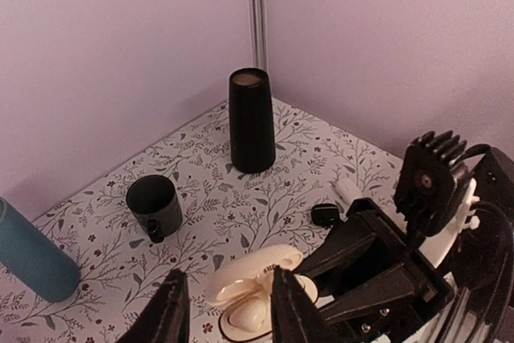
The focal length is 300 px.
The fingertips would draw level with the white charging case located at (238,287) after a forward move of 0.022 metres.
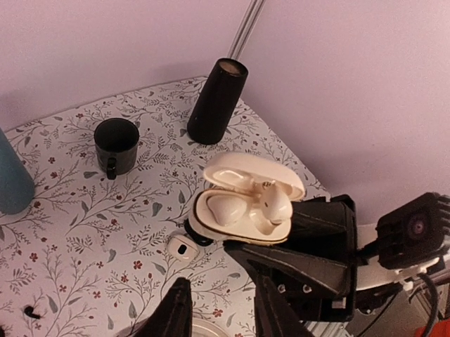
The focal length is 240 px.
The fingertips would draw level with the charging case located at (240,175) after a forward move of 0.038 metres.
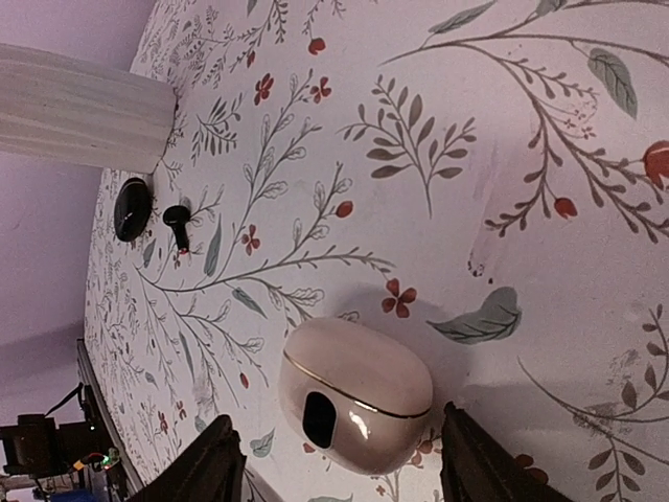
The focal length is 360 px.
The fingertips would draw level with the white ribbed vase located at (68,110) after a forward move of 0.148 metres.
